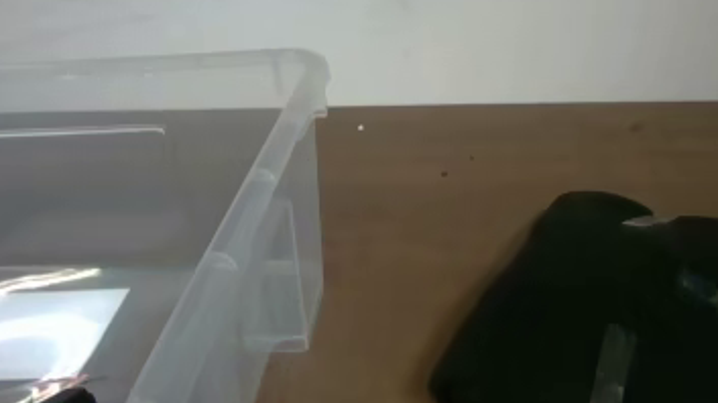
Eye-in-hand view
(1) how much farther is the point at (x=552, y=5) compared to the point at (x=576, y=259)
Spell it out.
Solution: Twenty-five centimetres
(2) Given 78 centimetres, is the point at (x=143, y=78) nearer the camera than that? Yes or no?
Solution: Yes
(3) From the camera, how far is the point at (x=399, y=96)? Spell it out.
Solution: Sixty-three centimetres
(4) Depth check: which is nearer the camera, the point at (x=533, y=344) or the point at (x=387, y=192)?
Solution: The point at (x=533, y=344)
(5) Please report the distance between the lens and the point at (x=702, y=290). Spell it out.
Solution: Twenty-nine centimetres
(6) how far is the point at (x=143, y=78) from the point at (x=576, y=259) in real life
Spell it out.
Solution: Twenty-five centimetres
